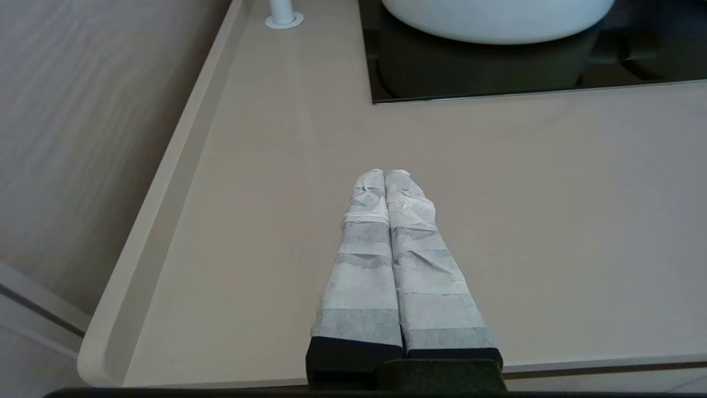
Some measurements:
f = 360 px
viewer distance to the surface at [30, 172]: 23.9 cm
Distance (the surface at [32, 94], the surface at [510, 339]): 35.9 cm
the surface at [32, 94] observed depth: 24.6 cm
the surface at [77, 25] camera depth: 28.6 cm
depth reading for the surface at [320, 71]: 43.9 cm
estimated depth of the surface at [172, 351]: 23.6 cm
viewer distance to the surface at [510, 339]: 22.6 cm
the surface at [655, 69] depth from viewpoint: 39.7 cm
